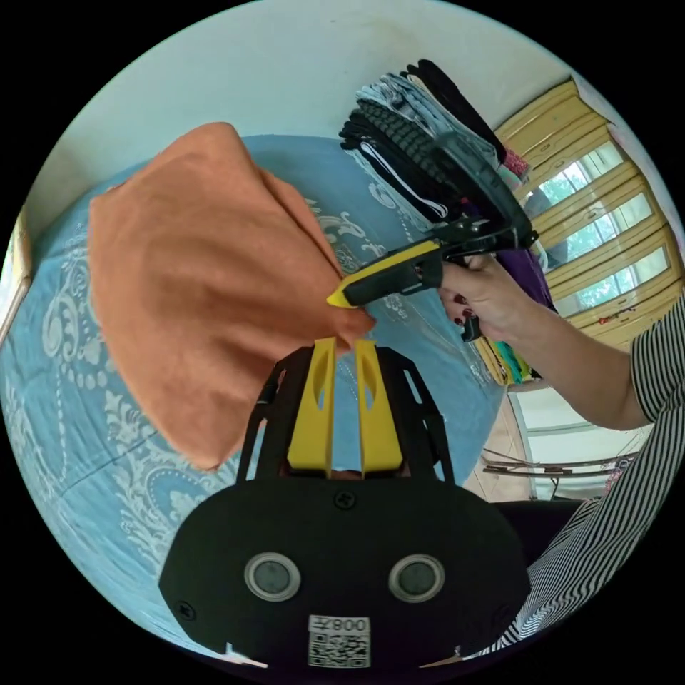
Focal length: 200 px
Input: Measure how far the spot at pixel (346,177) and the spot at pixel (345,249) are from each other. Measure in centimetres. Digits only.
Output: 38.9
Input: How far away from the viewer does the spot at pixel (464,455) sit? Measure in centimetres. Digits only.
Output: 48.9
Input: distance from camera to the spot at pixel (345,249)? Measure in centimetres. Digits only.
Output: 47.1
